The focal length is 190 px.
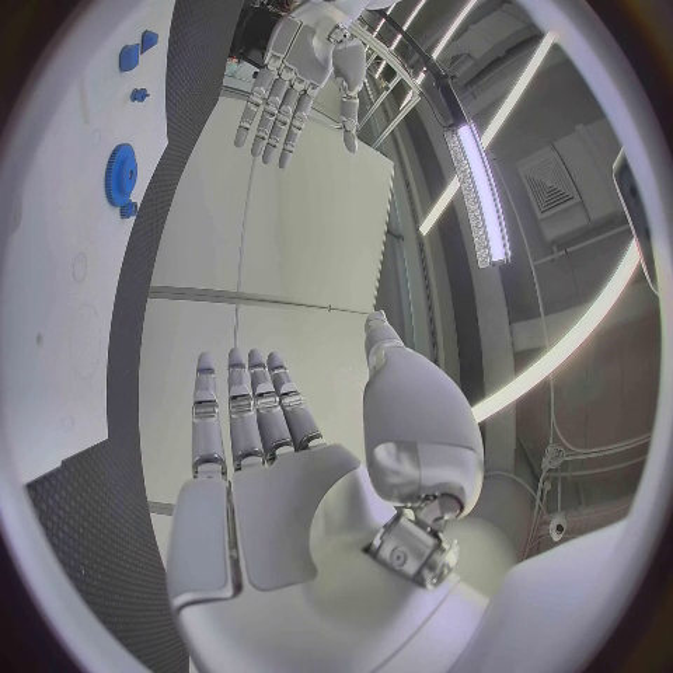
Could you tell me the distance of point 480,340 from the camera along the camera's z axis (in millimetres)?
1645

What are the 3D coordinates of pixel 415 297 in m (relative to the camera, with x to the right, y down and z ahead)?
(1.034, -0.364, 2.124)

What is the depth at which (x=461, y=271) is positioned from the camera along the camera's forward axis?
1740 mm

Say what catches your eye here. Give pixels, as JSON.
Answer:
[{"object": "blue gear", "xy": [122, 168]}]

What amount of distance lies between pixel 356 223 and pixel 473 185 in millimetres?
883

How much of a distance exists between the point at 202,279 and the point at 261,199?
0.484m

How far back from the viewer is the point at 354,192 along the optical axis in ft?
3.443

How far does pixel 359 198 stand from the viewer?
42.48 inches

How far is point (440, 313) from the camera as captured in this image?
1.840 m

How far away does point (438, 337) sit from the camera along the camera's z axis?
1884 millimetres

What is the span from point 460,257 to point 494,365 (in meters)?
1.001

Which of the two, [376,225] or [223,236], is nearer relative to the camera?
[223,236]

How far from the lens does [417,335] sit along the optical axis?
213.4 centimetres

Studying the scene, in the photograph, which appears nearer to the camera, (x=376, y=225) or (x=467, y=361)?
(x=376, y=225)

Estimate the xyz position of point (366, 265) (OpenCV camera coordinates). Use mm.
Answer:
(259, -394, 1281)

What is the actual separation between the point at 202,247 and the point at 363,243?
99.4cm

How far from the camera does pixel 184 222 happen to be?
0.761 meters
